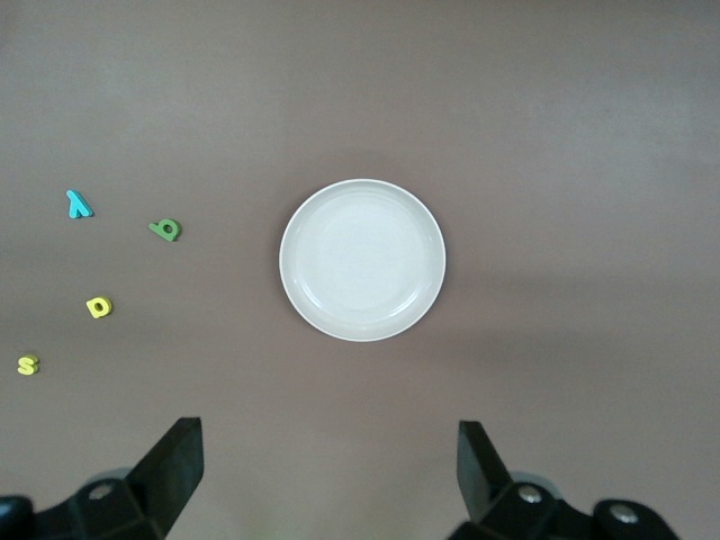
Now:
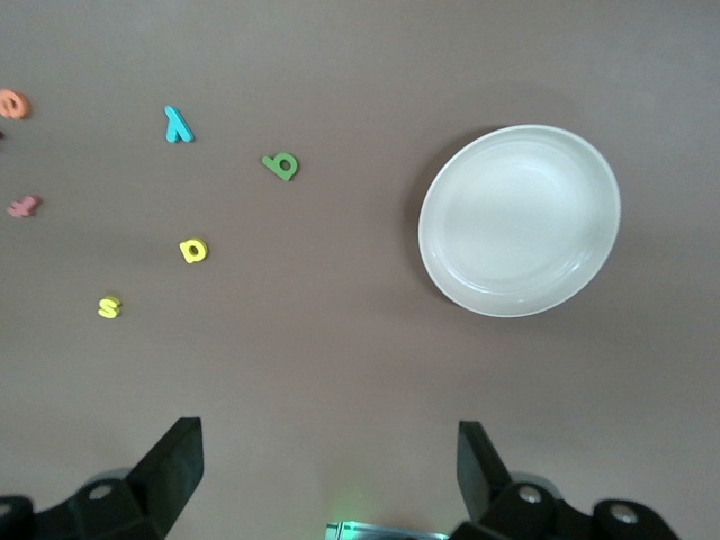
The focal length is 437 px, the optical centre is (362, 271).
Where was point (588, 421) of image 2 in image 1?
hidden
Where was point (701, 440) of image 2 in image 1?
[574, 441]
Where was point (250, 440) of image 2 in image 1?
hidden
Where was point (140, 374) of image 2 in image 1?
[58, 425]
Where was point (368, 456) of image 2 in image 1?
[276, 487]
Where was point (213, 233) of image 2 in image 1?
[114, 290]
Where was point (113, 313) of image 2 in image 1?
[31, 369]
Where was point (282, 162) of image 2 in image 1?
[166, 227]
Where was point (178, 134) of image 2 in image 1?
[78, 211]
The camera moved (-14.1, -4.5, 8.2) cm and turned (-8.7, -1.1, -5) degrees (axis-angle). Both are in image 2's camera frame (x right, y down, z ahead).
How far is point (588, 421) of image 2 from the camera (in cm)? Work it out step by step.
Match in image 1: hidden, so can't triangulate
Depth by eye: about 54.4 cm
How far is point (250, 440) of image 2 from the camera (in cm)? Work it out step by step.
Match in image 1: hidden, so can't triangulate
Depth by eye: about 57.1 cm
